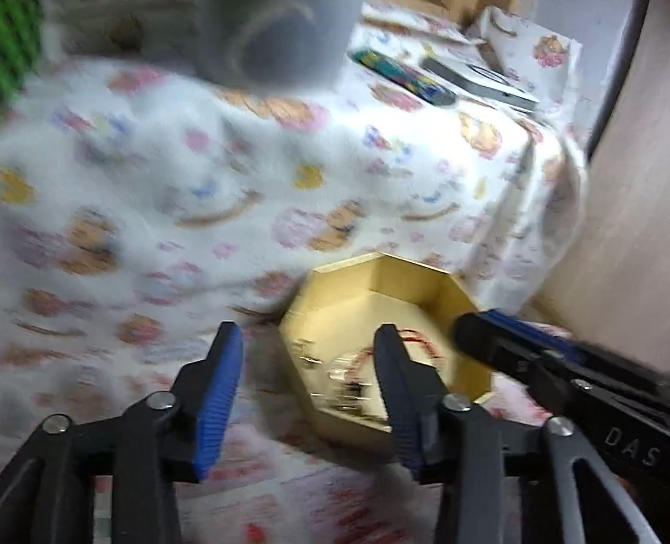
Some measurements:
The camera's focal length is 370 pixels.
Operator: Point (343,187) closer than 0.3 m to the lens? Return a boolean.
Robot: True
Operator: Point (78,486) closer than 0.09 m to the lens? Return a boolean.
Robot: True
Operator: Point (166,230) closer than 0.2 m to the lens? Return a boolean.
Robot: True
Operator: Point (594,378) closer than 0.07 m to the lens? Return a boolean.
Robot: False
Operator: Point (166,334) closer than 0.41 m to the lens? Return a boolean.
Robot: True
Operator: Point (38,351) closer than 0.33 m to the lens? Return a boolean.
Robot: True
